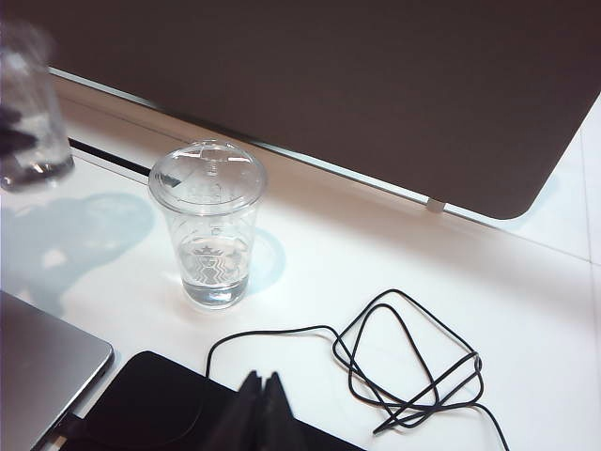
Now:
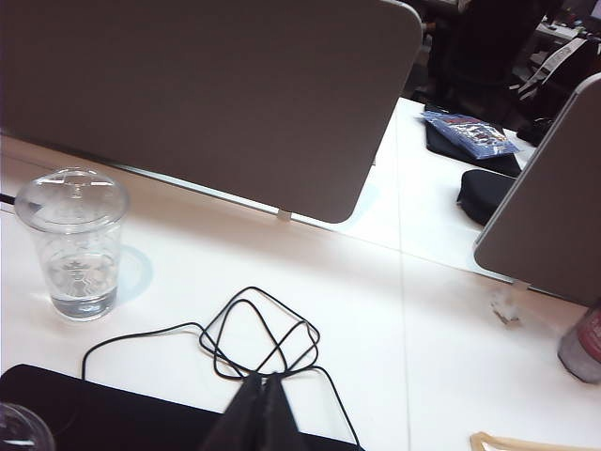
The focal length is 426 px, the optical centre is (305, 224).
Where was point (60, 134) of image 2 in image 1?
[203, 109]
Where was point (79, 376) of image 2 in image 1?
[203, 372]
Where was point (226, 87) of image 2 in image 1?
[383, 48]
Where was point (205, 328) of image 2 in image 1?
[339, 334]
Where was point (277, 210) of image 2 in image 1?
[427, 199]
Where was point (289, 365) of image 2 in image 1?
[441, 397]
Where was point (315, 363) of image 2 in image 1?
[478, 400]
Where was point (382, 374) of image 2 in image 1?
[568, 428]
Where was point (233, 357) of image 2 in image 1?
[371, 375]
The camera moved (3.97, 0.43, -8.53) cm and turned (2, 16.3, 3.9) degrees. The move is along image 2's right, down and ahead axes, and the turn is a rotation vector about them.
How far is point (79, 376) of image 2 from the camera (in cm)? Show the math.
Match in image 1: (203, 372)
Lens distortion: small
Without the rotation = (203, 372) rotated by (-2, -16.3, -3.9) degrees = (72, 419)
Disparity in y = 419 - 376 = 43 px
Pixels from centre = 419 - 224 = 195 px
Depth = (focal length * move down - pixels from centre * move ahead) / disparity = (426 * 0.43 - 195 * (-8.53)) / 43 = (183.18 - (-1663.35)) / 43 = 1846.53 / 43 = 42.9 cm
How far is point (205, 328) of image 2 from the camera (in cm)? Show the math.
Match in image 1: (339, 334)
Lens distortion: small
Without the rotation = (339, 334) rotated by (-2, -16.3, -3.9) degrees = (225, 354)
Disparity in y = 354 - 328 = 26 px
Pixels from centre = 354 - 224 = 130 px
Depth = (focal length * move down - pixels from centre * move ahead) / disparity = (426 * 0.43 - 130 * (-8.53)) / 26 = (183.18 - (-1108.9)) / 26 = 1292.08 / 26 = 49.7 cm
